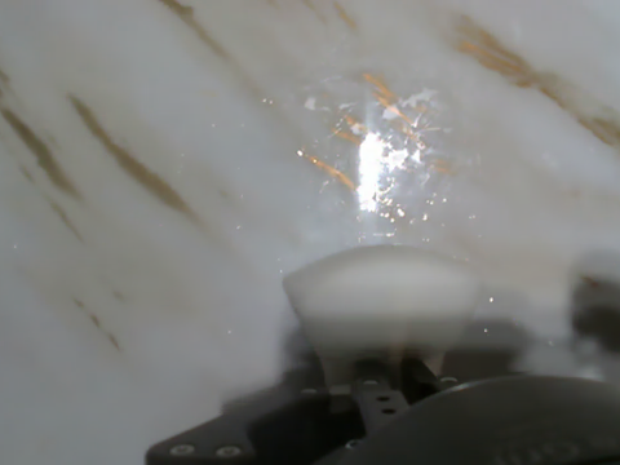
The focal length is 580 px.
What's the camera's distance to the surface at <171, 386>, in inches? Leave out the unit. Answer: 9.3
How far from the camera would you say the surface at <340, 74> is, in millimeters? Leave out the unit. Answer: 239
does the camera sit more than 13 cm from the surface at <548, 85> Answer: yes
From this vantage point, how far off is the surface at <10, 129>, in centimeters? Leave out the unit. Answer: 24.5
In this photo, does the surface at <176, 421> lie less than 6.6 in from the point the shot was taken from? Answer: no
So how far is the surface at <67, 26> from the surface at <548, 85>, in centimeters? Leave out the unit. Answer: 19.8
